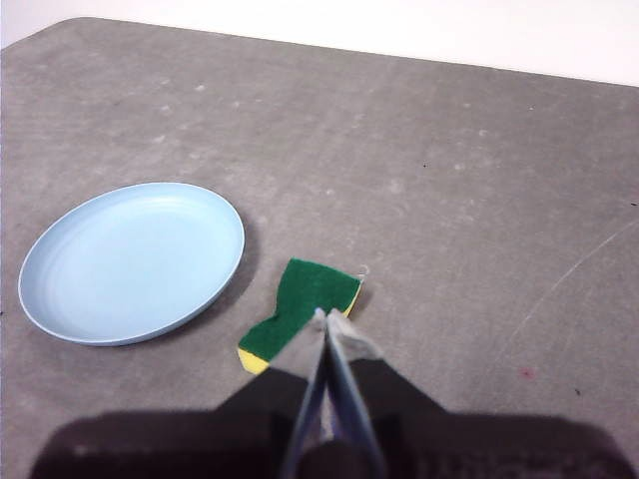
how far apart the spot at [430, 53] and the sponge @ [300, 304]
Give it in centimetres. About 54.6 centimetres.
how far apart the spot at [149, 54] and the spot at [477, 140]
Give it in centimetres. About 56.8 centimetres.
how far apart the spot at [458, 317] and the spot at [274, 112]
Give it in centimetres. About 39.6 centimetres.
how far apart the spot at [275, 370] and the spot at [185, 315]
Give it in centimetres. About 29.6 centimetres.
Estimate the distance between the camera and the spot at [477, 140]. Give it in centimetres. About 57.6 centimetres.
Give me the depth of the spot at [458, 317]. Give it in centimetres. About 39.0 centimetres.
Give the depth of the sponge @ [300, 304] relative to the camera. Give it in centimetres. About 36.2 centimetres.
